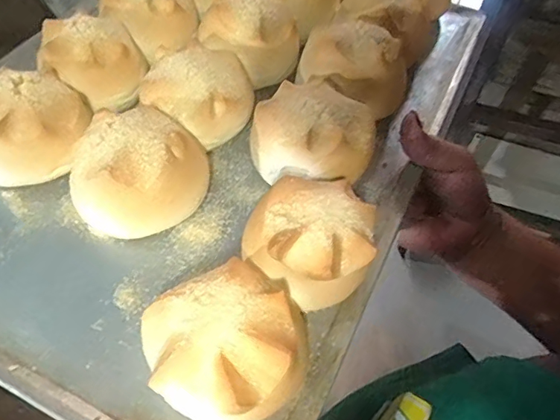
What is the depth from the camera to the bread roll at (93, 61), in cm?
34.0
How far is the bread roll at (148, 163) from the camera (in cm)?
28.4
